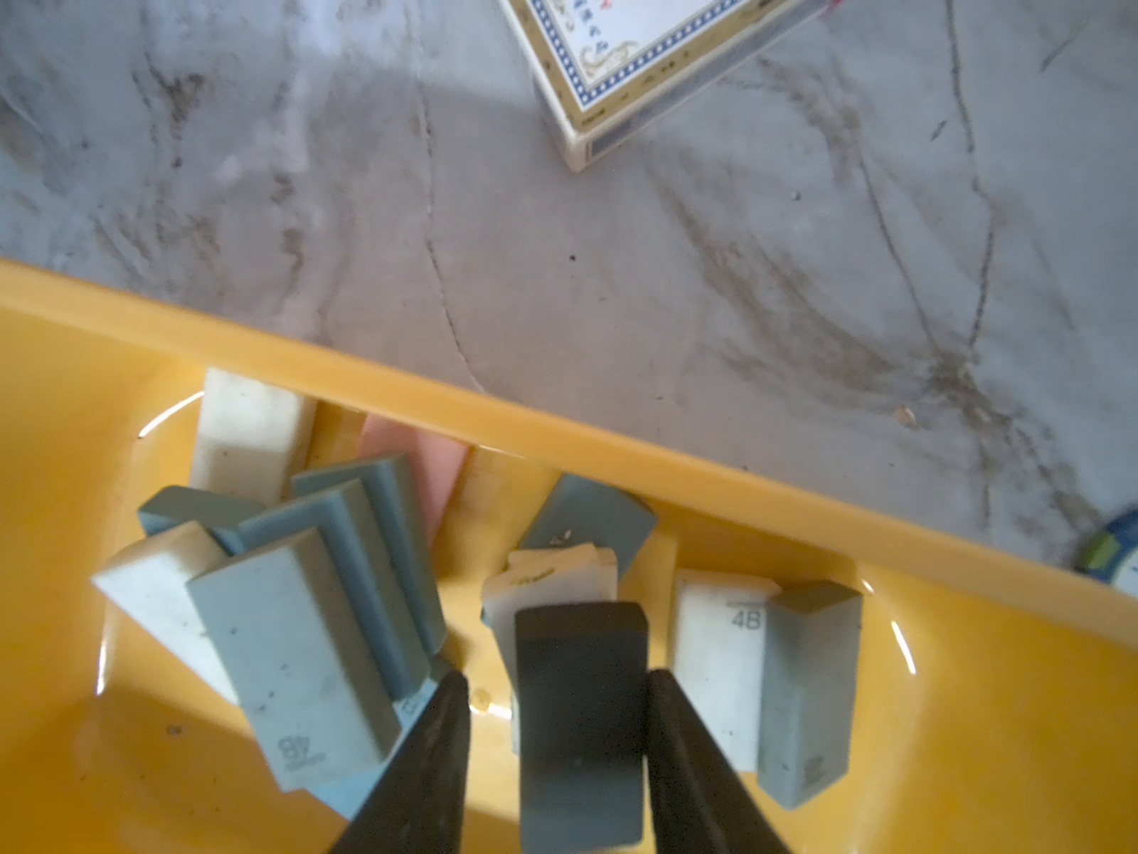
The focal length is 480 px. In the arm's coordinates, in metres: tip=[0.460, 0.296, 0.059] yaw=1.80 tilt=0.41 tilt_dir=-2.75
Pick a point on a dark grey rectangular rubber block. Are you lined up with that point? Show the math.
Dark grey rectangular rubber block: pixel (581, 724)
Going straight down, the gripper lands at: (562, 698)
Error right in the picture ≈ 0.004 m
Error up in the picture ≈ 0.000 m
Picture right, in the arm's axes = (cos(yaw), sin(yaw)) = (cos(1.80), sin(1.80)) = (-0.227, 0.974)
Picture up, in the arm's axes = (-sin(yaw), cos(yaw)) = (-0.974, -0.227)
Move = error right * picture right + error up * picture up = 0.004 * (-0.227, 0.974) + 0.000 * (-0.974, -0.227) = (-0.001, 0.004) m
New position = tip + move = (0.460, 0.296) + (-0.001, 0.004) = (0.459, 0.300) m
Distance to move = sqrt((-0.001)^2 + 0.004^2) = 0.004 m
Lined up (within 0.02 m)? 0.004 < 0.02, so yes
